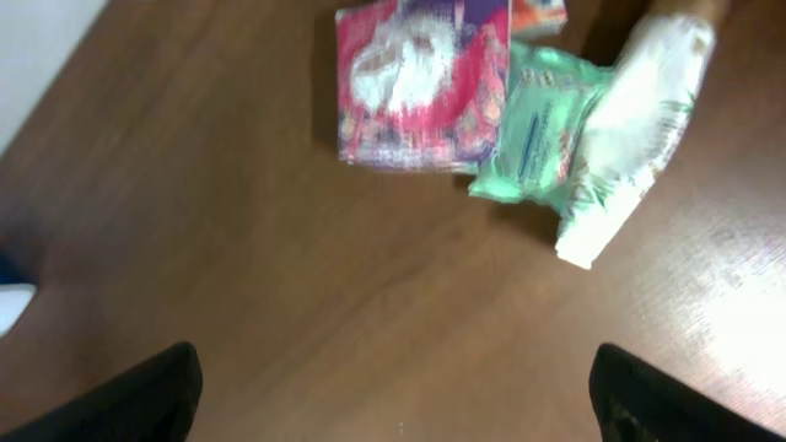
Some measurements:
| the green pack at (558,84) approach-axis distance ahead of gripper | 24.4 cm |
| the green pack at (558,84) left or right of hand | right |
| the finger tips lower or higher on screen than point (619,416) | higher |
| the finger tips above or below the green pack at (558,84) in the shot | below |
